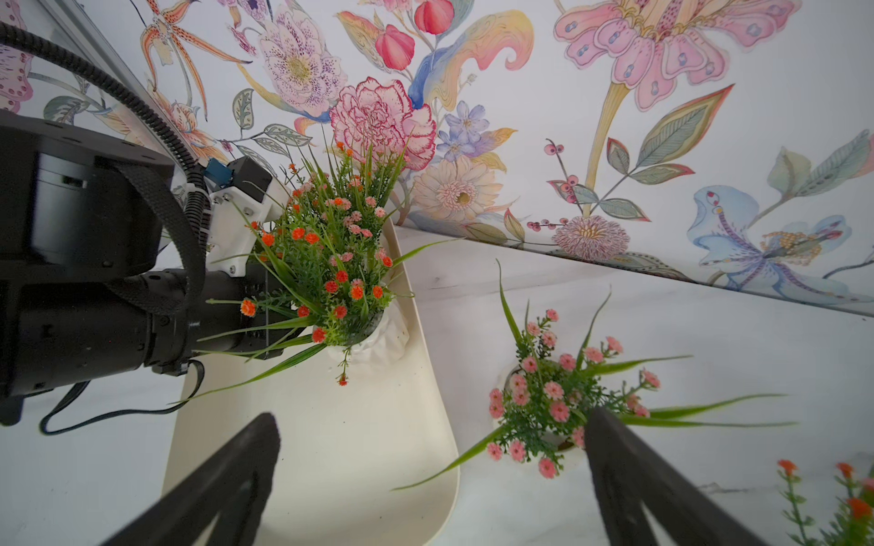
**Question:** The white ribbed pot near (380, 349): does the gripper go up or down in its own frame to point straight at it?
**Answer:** Move down.

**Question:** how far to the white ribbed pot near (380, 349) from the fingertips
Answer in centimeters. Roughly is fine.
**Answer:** approx 23 centimeters

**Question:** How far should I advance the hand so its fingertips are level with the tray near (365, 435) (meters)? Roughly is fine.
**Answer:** About 0.16 meters, forward only.

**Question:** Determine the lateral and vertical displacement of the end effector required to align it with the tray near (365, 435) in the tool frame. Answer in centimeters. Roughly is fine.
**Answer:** The gripper should go 7 centimeters to the left and 22 centimeters down.

